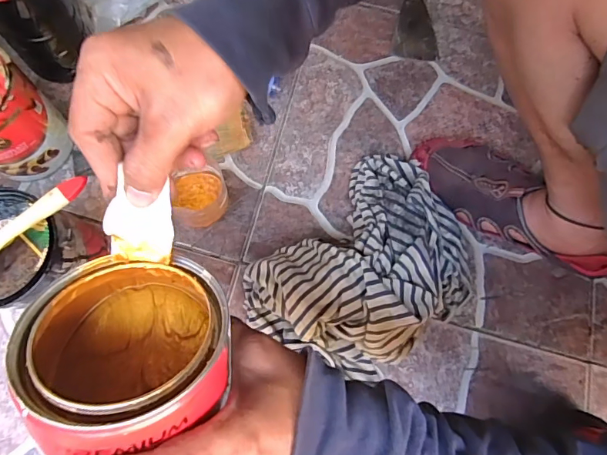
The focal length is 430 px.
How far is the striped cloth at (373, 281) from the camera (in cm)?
44.6
